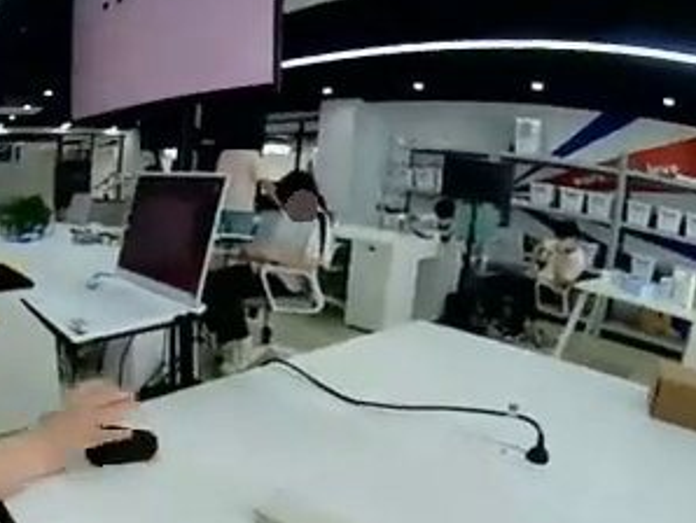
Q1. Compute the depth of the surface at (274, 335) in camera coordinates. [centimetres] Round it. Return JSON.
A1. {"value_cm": 364}

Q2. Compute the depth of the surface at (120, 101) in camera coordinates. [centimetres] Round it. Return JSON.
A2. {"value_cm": 91}

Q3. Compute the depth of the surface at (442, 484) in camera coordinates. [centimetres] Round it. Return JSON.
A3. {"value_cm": 57}

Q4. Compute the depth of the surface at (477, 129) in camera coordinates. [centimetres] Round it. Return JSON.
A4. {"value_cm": 672}

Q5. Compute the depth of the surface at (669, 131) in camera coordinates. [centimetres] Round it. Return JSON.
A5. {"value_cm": 510}

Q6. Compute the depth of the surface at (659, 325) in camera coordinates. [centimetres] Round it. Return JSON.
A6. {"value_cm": 445}

